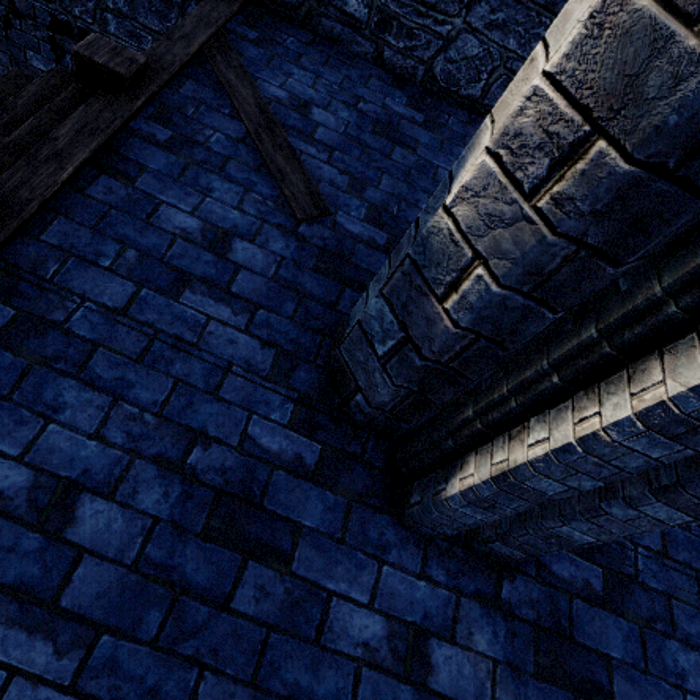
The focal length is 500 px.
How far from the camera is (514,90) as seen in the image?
1413mm

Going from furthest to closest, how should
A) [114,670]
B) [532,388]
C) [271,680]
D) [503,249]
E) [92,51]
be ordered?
[92,51] > [271,680] > [114,670] > [532,388] > [503,249]

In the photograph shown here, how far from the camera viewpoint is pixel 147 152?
2.82 meters

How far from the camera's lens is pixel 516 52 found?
155 inches

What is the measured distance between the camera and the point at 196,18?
3499 millimetres

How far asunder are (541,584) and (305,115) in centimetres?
318

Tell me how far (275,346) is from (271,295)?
1.01 feet

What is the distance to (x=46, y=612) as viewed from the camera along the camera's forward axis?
5.71 ft

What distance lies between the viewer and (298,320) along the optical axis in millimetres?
2669

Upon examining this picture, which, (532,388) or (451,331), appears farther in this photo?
(451,331)

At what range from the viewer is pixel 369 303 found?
209 cm

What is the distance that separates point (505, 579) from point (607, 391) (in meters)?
1.38

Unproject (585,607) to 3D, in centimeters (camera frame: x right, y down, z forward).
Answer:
(106, 116, 253)

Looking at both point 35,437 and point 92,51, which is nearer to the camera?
point 35,437

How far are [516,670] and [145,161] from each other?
3.09 meters

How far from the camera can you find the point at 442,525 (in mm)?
2211

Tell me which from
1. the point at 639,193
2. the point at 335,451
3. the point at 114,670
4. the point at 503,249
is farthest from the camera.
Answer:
the point at 335,451

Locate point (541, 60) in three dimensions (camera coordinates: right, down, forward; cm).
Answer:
(50, -77, 130)

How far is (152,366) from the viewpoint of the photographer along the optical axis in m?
2.26

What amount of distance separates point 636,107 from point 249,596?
199 cm

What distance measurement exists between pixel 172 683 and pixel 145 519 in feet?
1.78

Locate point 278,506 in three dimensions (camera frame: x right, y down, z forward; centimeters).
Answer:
(-31, 65, 220)
